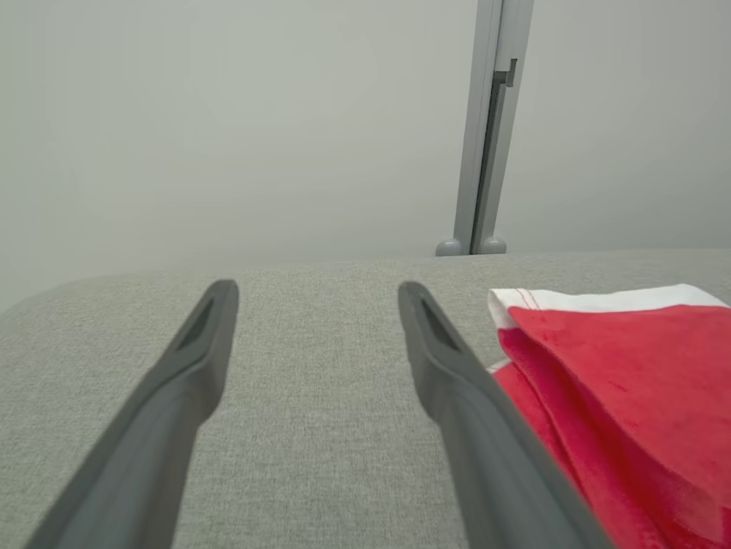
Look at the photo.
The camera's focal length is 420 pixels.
the grey post at (490,139) z-depth: 24 inches
camera-to-point at (99,158) distance: 23 inches
spatial distance the point at (99,158) to the point at (604,61): 28 inches
range to the point at (722,44): 22 inches
depth at the point at (480,379): 3 inches
closer one (the point at (15,371), the point at (572,165)): the point at (15,371)
